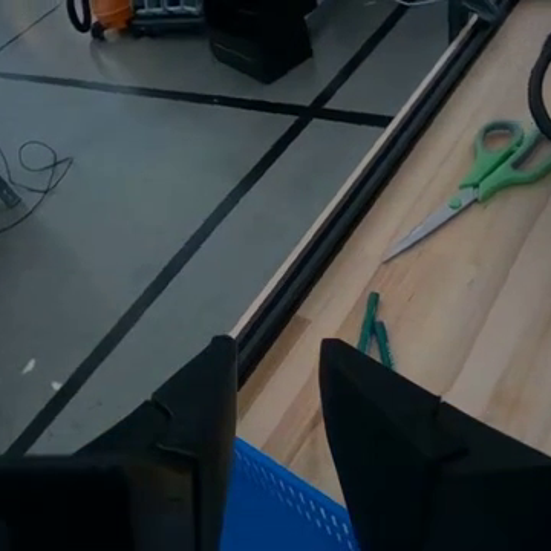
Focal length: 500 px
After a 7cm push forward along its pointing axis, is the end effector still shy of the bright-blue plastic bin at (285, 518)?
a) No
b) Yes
b
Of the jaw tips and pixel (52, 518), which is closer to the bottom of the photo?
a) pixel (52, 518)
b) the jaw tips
a
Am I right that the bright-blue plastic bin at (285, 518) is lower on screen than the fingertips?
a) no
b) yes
b
